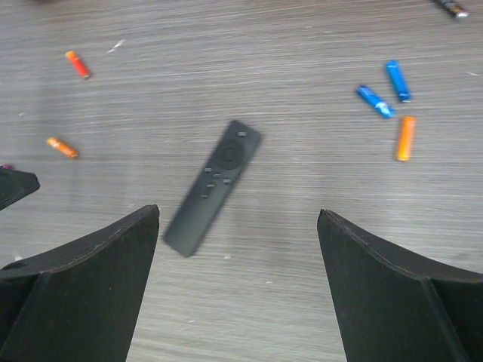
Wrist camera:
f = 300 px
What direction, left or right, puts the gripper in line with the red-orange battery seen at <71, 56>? left
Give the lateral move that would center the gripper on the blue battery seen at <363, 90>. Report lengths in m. right: 0.119
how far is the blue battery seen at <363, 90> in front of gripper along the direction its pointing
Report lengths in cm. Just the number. 16.8
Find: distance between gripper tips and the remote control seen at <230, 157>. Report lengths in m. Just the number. 0.161
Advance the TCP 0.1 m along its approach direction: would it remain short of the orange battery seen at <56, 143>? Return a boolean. true
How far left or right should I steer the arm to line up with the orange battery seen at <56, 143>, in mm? left: 227
